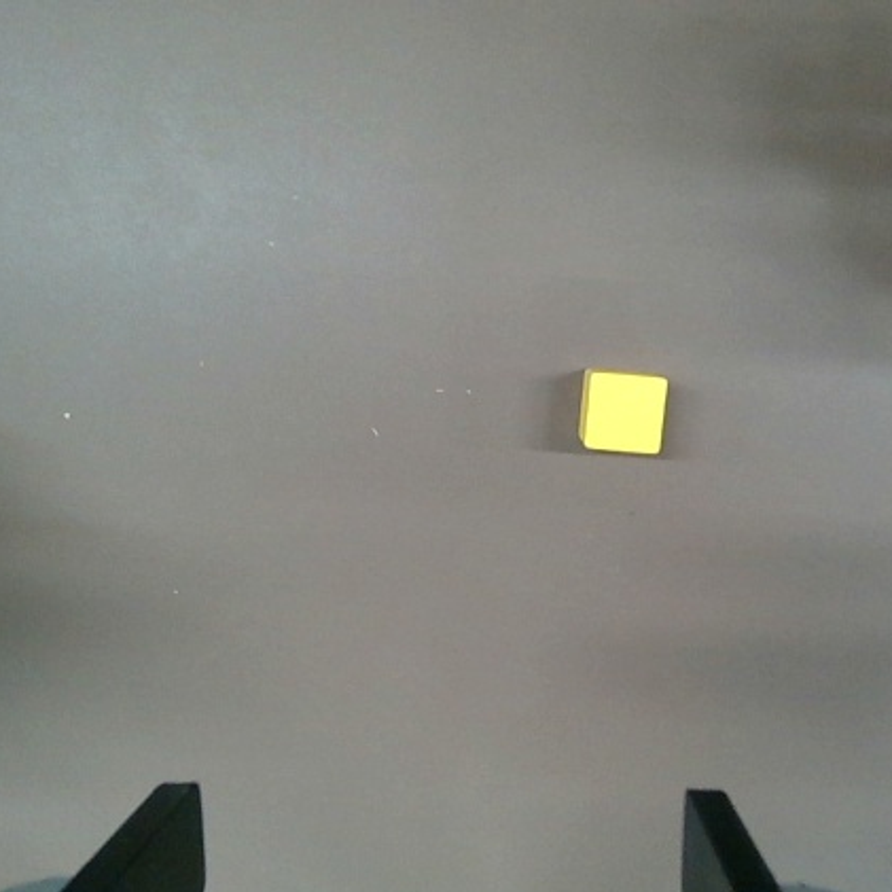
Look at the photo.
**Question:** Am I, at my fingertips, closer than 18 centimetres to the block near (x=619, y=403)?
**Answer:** no

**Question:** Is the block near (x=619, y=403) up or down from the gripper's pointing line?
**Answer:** up

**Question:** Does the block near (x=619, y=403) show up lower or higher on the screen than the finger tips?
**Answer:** higher

